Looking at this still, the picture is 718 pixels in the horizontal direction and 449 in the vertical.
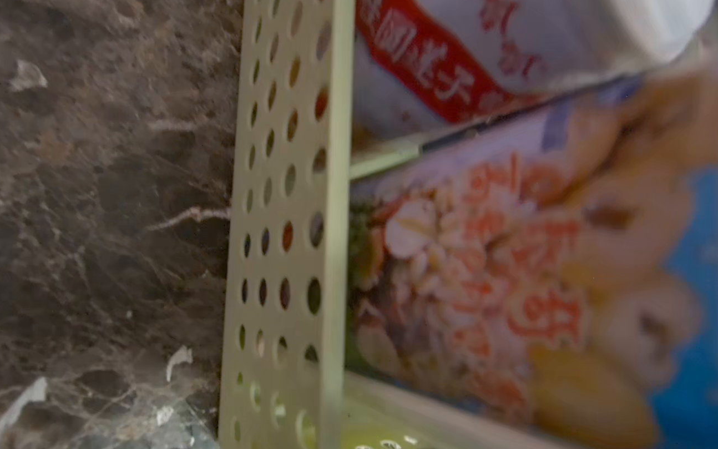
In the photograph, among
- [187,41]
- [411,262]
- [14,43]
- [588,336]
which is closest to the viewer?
[588,336]

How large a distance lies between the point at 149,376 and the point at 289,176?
0.085 metres

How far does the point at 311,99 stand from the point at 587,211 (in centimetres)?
6.3

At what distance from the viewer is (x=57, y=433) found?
0.100 metres

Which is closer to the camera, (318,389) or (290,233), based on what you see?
(318,389)

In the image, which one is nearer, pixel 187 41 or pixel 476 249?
pixel 476 249

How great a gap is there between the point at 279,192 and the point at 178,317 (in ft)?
0.209

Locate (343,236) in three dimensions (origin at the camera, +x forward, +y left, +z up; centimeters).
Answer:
(7.9, 0.4, -0.3)

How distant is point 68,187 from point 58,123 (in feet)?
0.065

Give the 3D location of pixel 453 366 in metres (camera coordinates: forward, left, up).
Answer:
(0.071, -0.017, -0.025)

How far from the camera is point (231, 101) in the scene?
152mm

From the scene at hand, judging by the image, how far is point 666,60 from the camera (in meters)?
0.091

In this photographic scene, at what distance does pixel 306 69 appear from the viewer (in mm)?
98

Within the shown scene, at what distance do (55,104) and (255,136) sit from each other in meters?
0.065

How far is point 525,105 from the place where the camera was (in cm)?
10.4

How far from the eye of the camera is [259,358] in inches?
4.23

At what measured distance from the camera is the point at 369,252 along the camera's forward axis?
0.089m

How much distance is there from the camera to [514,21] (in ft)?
0.281

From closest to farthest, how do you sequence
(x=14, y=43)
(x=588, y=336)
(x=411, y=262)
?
(x=588, y=336) → (x=411, y=262) → (x=14, y=43)

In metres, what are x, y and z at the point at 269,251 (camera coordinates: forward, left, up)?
(0.109, 0.027, -0.008)

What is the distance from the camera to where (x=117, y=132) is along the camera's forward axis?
122 mm

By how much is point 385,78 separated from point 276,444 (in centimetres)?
9.8

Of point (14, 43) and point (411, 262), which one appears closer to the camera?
point (411, 262)
